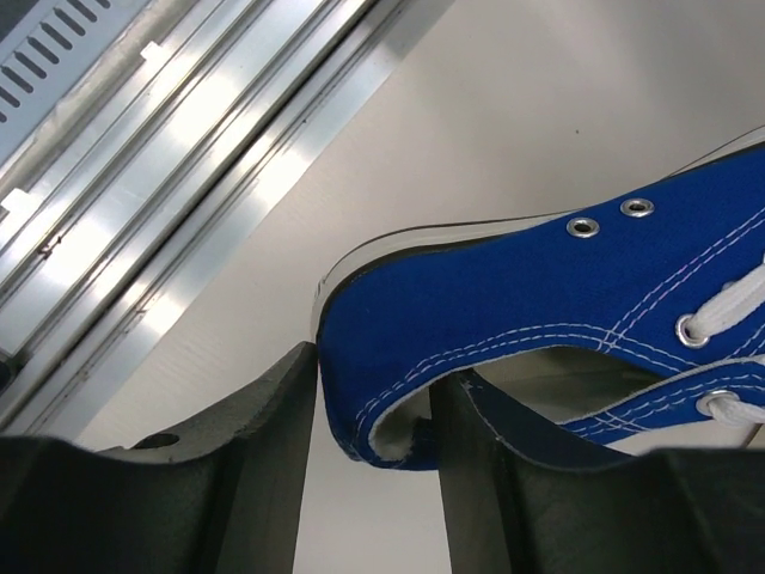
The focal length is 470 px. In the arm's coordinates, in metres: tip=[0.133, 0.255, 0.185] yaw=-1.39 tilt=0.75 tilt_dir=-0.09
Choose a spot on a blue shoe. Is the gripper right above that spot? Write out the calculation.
Blue shoe: pixel (614, 313)
Where the gripper would land: (370, 354)
Gap right in the picture ≈ 0.056 m
Gap up in the picture ≈ 0.019 m
Picture right, in the arm's axes = (cos(yaw), sin(yaw)) = (cos(-1.39), sin(-1.39)) = (0.180, -0.984)
Picture up, in the arm's axes = (-sin(yaw), cos(yaw)) = (0.984, 0.180)
Move = gap right × picture right + gap up × picture up = 0.056 × (0.180, -0.984) + 0.019 × (0.984, 0.180) = (0.029, -0.052) m
Goal = tip + move = (0.133, 0.255) + (0.029, -0.052) = (0.162, 0.203) m
Distance to move = √(0.029² + (-0.052)²) = 0.060 m
Lined up (within 0.02 m)? 0.060 ≥ 0.02, so no
